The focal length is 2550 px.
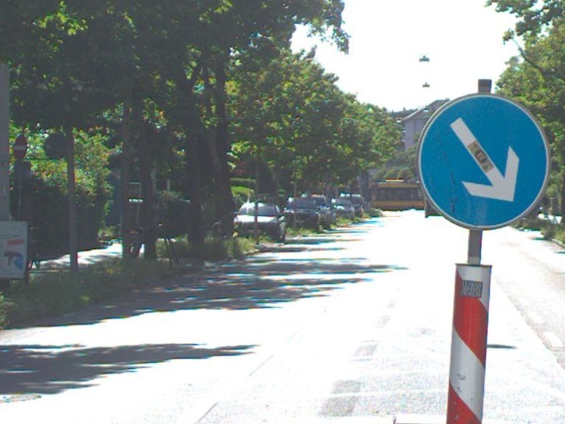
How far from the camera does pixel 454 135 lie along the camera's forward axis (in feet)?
37.0

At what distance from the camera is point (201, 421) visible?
57.9 ft

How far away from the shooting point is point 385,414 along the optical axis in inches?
713

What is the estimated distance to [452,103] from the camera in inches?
458

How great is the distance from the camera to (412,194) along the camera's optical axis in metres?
11.3

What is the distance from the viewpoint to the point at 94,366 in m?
24.5

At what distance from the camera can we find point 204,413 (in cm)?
1862

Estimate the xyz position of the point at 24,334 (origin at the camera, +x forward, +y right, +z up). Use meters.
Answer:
(31.27, -3.15, -1.49)

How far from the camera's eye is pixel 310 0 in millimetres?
57529

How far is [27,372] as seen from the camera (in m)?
23.7
